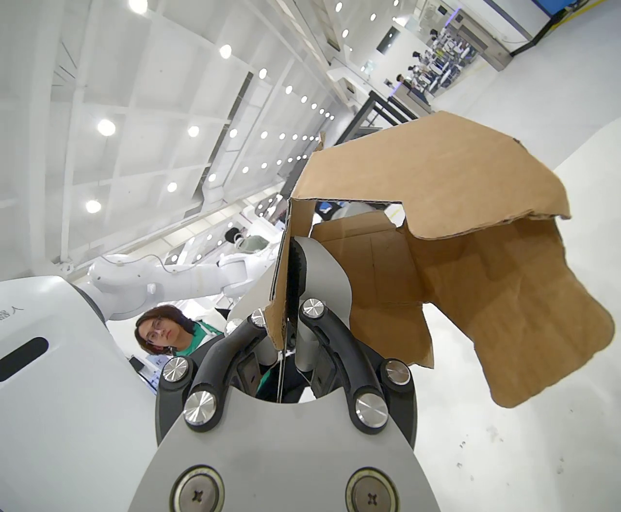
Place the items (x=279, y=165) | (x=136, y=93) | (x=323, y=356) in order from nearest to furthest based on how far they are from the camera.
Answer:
1. (x=323, y=356)
2. (x=136, y=93)
3. (x=279, y=165)

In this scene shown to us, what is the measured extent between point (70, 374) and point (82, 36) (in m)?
3.458

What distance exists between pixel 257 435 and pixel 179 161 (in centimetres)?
489.2

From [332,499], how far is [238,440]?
0.024 meters

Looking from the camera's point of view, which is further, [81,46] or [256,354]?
[81,46]

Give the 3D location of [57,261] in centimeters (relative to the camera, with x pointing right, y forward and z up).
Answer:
(-353.4, 337.1, -20.4)

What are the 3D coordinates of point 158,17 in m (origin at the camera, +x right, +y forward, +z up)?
(-1.606, 2.555, 2.682)

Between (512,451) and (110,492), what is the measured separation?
440 millimetres

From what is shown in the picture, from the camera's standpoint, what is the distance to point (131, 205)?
3.967 m

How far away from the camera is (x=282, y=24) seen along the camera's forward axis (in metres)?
3.899

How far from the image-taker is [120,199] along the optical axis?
369.5cm

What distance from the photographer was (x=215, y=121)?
424.0 centimetres

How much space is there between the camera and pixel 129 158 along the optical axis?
11.242 ft

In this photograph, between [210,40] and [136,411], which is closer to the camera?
[136,411]

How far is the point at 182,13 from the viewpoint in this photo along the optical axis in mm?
2720

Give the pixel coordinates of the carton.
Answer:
(437, 234)

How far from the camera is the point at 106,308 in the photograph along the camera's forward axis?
17.67 inches

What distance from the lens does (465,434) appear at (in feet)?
0.795
